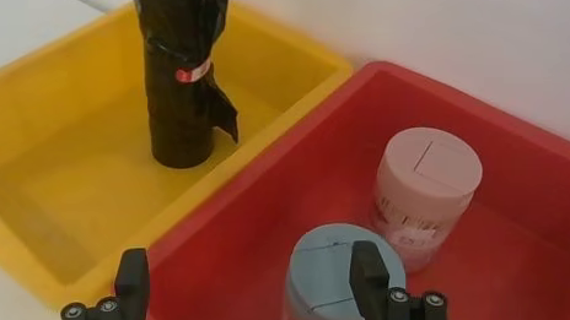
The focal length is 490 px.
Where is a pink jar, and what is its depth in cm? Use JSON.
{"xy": [429, 177], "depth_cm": 24.2}
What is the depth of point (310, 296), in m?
0.20
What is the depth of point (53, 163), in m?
0.35
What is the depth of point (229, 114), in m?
0.33
